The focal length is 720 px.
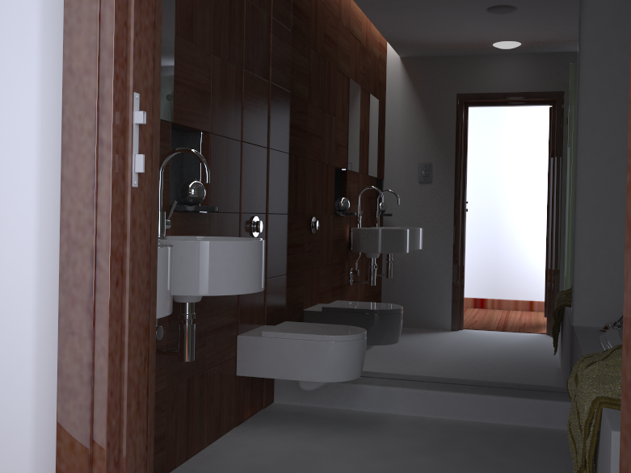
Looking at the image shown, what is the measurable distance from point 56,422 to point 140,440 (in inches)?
4.9

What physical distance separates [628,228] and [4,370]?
3.04 ft

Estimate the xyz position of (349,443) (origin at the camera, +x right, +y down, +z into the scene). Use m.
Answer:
(0.14, 0.87, 3.01)

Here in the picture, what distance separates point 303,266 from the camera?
3754 mm

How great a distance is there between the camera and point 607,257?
131 inches

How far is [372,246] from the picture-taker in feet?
11.9

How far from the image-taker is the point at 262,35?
3.36 metres

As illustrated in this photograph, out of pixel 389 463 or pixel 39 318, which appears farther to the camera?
pixel 389 463

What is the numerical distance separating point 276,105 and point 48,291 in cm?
256

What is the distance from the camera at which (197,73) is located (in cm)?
276

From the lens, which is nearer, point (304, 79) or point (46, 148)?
point (46, 148)

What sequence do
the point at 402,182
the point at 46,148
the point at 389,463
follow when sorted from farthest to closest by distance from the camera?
1. the point at 402,182
2. the point at 389,463
3. the point at 46,148

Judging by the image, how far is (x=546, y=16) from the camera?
3.36 m

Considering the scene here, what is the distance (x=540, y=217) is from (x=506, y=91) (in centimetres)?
63

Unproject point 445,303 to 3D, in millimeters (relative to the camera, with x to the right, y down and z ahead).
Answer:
(646, 331, 3537)

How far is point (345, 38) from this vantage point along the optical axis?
144 inches

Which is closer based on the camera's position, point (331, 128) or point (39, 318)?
point (39, 318)

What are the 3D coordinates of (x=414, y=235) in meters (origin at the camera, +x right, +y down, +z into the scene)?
(0.50, -0.01, 3.58)

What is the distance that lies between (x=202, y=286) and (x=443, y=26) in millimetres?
2041

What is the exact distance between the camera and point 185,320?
238 cm

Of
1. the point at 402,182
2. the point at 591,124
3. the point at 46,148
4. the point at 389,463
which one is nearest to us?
the point at 46,148

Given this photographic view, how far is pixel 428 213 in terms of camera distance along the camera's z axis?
11.7 ft

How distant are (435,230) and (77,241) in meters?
2.68
